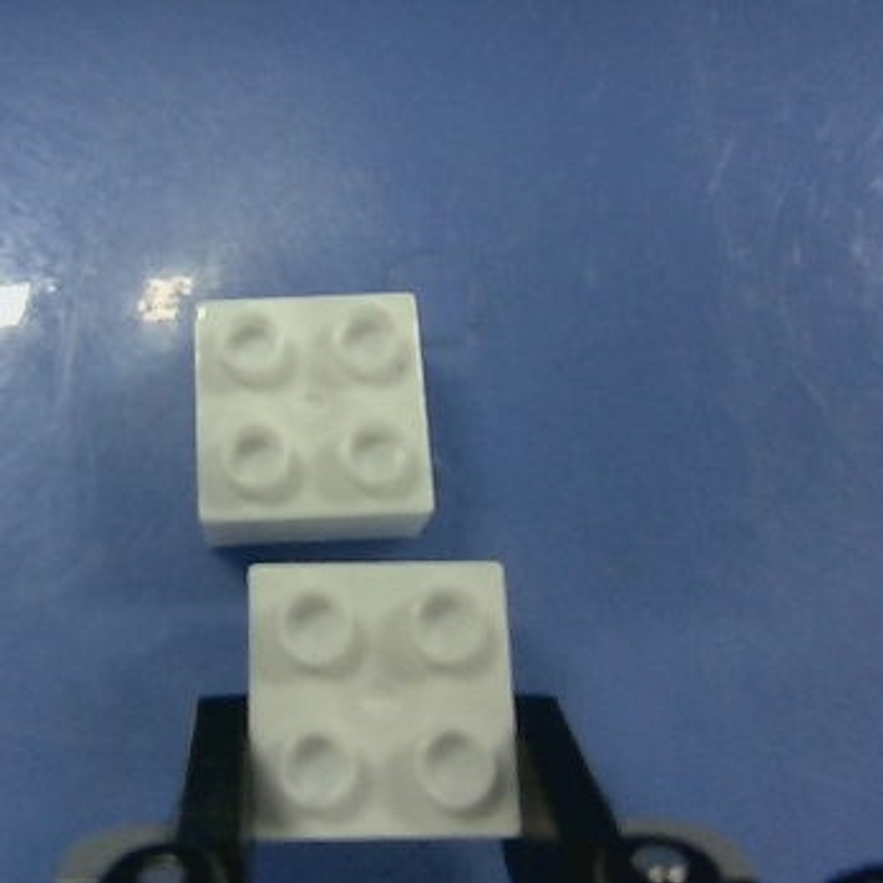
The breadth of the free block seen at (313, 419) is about 3.1 centimetres.
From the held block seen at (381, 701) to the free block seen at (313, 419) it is 3.8 centimetres.
